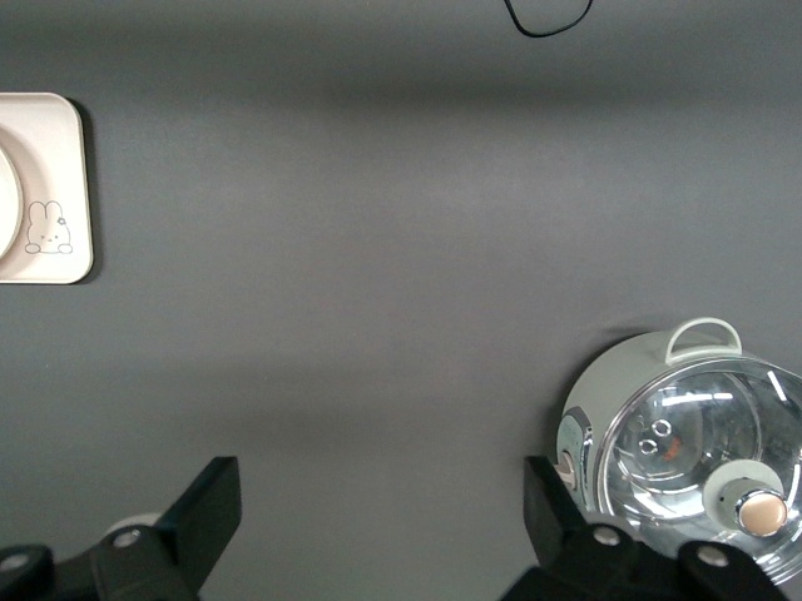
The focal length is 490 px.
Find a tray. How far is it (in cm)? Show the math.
Location: (50, 188)
Edges: (46, 93), (46, 283)
Span in the image = 283 - 93 = 190 px
Real span ~ 22.5 cm
Distance = focal length * real span / span in the image = 490 * 22.5 / 190 = 58.0 cm
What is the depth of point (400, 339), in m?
0.594
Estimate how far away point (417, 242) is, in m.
0.578
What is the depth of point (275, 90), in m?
0.561
